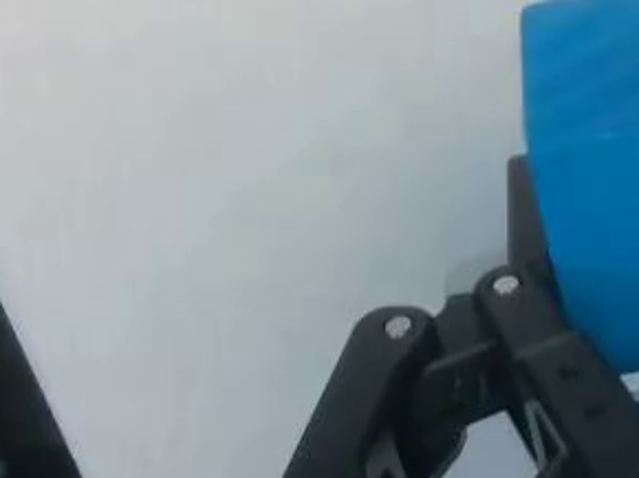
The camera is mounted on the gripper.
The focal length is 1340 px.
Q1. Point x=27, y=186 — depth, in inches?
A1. 18.4 inches.

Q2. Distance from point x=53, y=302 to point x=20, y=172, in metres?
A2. 0.049 metres.

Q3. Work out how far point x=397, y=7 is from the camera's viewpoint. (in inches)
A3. 15.7 inches.

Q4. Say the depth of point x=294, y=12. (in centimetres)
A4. 41.0 centimetres.

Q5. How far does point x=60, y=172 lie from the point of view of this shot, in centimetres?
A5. 46.2 centimetres.

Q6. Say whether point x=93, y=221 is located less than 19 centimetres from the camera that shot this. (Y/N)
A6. N.

